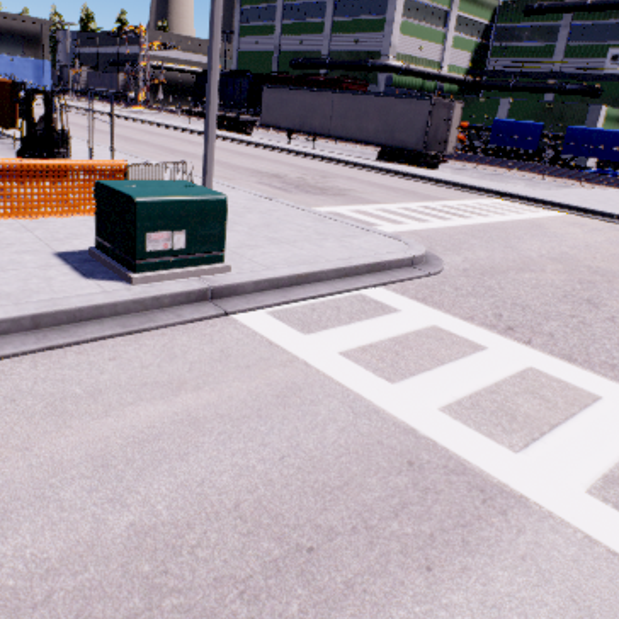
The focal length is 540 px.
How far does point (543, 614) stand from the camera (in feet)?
10.7

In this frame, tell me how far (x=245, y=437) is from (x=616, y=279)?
946cm

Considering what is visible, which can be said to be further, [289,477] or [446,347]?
[446,347]

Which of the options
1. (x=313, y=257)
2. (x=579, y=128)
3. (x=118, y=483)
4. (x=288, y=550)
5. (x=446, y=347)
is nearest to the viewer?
(x=288, y=550)

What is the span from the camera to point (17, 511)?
352 centimetres

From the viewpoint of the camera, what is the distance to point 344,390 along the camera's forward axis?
5.49 meters

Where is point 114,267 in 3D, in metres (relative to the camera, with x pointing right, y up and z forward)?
(-2.60, 0.57, 7.20)

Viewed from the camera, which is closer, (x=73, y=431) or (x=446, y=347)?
(x=73, y=431)

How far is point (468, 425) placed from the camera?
16.8 ft

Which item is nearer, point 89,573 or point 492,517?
point 89,573

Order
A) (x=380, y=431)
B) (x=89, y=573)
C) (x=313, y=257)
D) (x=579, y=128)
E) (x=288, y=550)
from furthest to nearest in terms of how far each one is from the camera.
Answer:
(x=579, y=128) > (x=313, y=257) > (x=380, y=431) > (x=288, y=550) > (x=89, y=573)

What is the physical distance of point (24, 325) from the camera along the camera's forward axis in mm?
5713

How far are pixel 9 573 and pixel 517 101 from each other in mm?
53334

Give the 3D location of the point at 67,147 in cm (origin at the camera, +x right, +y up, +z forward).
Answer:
(-670, 451, 1475)

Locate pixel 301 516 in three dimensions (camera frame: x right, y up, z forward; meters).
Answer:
(-0.05, -1.40, 3.77)

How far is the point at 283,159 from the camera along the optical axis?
89.8 ft

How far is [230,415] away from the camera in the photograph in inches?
190

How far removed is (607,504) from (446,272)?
6216mm

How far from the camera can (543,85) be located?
51489 mm

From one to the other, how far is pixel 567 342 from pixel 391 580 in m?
5.17

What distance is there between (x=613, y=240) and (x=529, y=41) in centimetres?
4849

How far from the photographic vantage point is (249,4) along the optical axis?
61174 mm

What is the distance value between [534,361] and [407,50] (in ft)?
163
